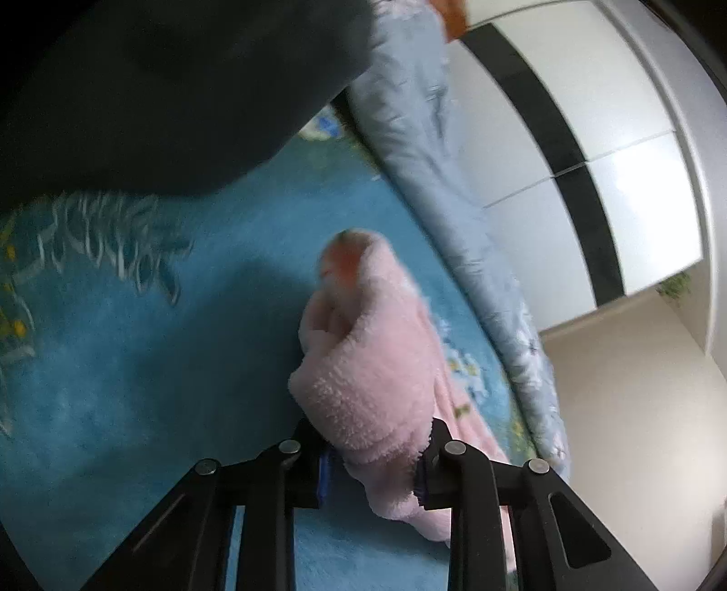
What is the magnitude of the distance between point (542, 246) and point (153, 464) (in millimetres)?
1948

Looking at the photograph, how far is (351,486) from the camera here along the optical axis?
0.173 meters

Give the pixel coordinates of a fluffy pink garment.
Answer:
(368, 364)

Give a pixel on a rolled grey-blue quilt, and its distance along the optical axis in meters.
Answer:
(455, 205), 0.524 meters

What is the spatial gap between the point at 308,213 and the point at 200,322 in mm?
153

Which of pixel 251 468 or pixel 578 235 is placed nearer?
pixel 251 468

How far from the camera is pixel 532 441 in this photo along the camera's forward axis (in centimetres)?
69.3

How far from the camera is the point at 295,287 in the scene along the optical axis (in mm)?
199

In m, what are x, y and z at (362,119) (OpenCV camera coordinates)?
(-0.007, -0.351, 0.396)

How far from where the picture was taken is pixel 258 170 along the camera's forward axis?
8.12 inches

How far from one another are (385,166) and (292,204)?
11.27 inches

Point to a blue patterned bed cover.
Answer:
(136,364)

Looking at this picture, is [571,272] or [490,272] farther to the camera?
[571,272]

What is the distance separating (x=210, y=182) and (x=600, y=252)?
2079 mm

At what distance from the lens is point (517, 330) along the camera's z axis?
1.937 ft

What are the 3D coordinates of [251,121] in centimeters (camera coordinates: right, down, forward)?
(-6.3, -11.0, 11.6)

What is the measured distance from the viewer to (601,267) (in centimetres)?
138.1

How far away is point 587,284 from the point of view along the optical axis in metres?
1.488

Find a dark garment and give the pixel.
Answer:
(159, 91)

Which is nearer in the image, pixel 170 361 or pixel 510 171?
pixel 170 361

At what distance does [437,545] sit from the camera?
0.217 m
